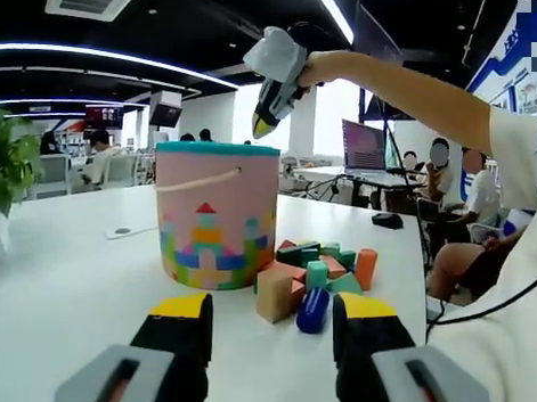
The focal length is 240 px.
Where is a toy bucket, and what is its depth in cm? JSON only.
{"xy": [217, 188], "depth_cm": 29.1}
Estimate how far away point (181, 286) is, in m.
0.315
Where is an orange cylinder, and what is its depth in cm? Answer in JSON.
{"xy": [368, 256], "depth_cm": 31.9}
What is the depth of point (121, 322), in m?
0.213
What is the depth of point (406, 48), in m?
2.892
